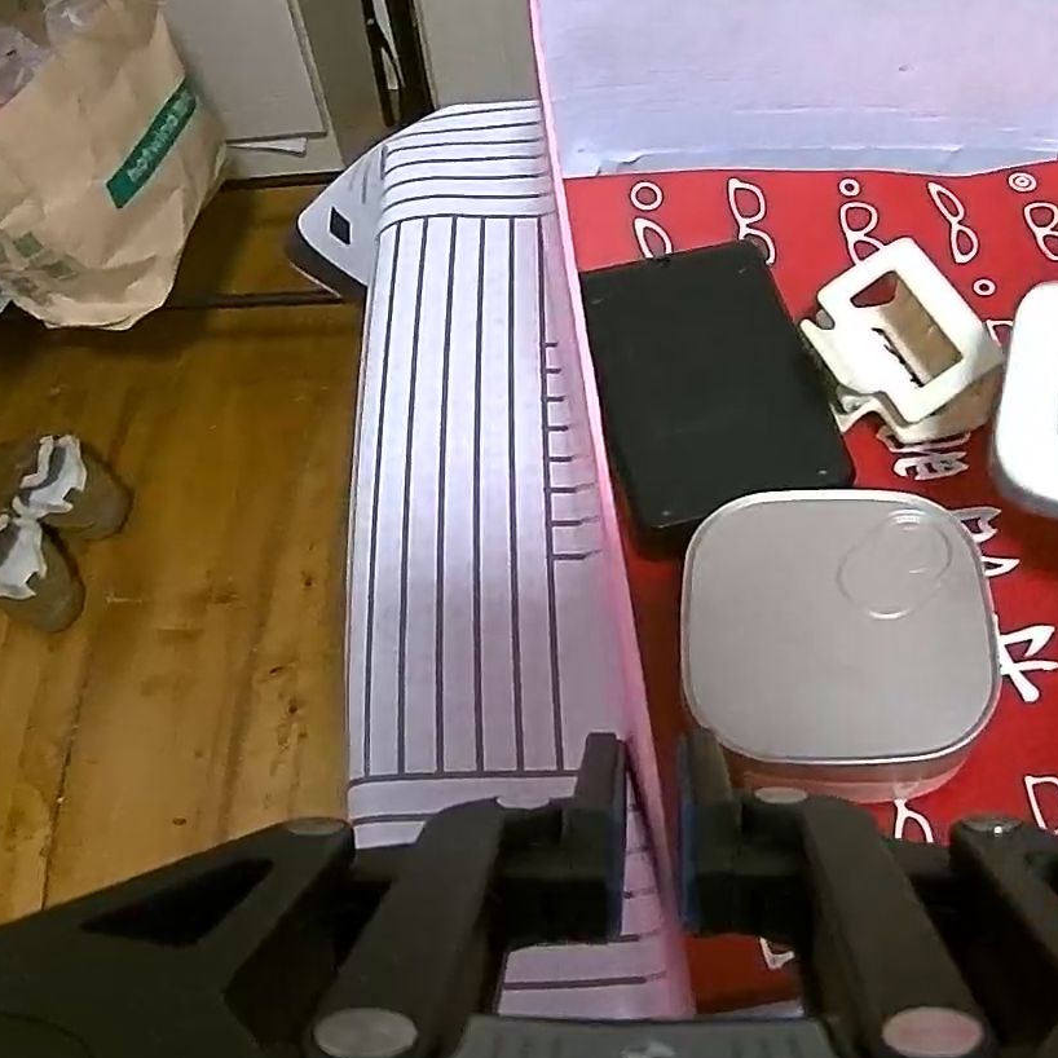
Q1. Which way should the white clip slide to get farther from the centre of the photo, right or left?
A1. Right.

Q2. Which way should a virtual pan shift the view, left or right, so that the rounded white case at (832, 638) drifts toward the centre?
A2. Right.

